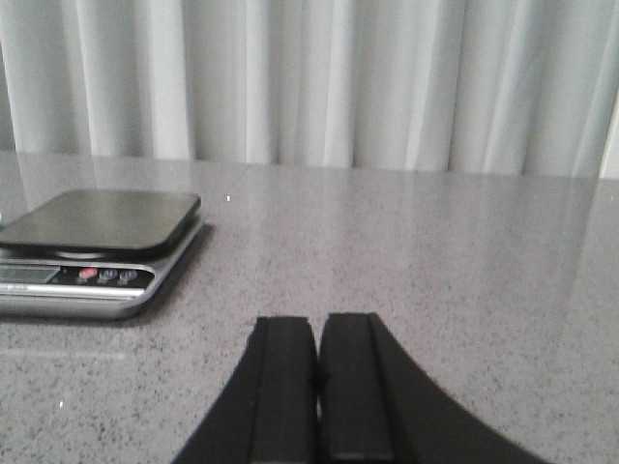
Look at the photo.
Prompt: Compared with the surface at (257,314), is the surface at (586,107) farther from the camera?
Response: yes

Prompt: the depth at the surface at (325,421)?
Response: Maybe 0.08 meters.

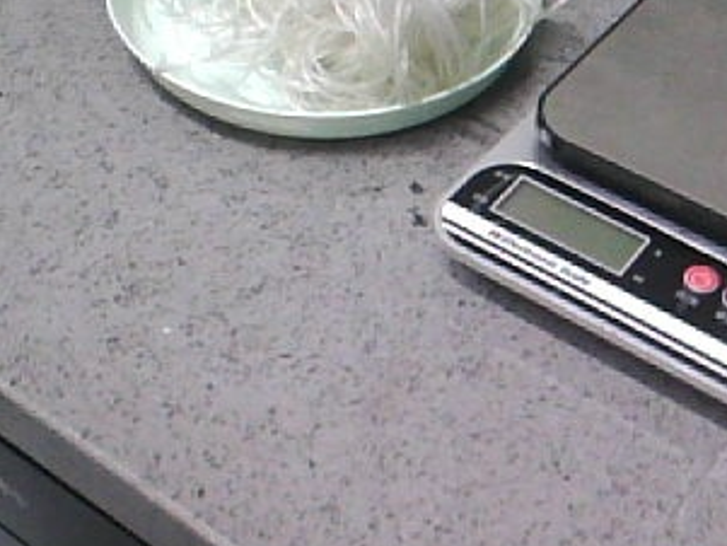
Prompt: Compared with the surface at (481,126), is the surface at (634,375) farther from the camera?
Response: no

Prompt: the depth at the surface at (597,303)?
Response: Maybe 0.39 meters.

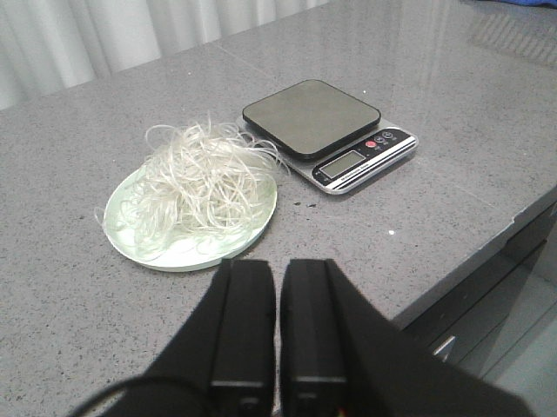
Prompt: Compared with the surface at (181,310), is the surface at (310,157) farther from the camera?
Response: yes

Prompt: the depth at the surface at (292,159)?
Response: Maybe 0.50 meters.

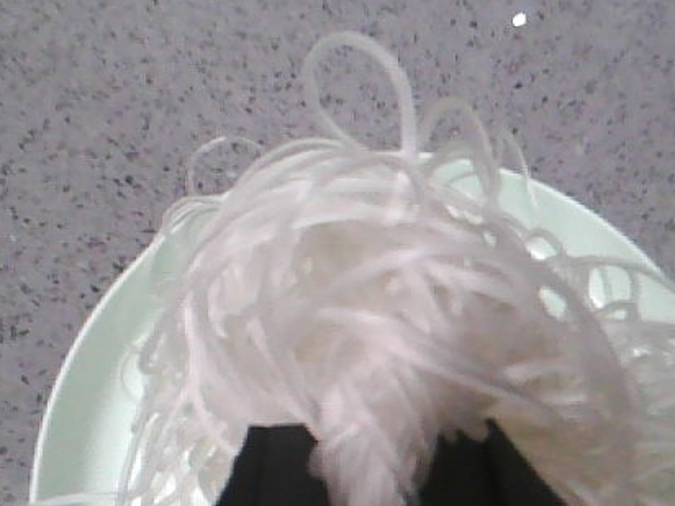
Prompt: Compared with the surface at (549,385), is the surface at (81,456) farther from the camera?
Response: yes

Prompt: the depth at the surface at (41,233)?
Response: Maybe 0.27 meters.

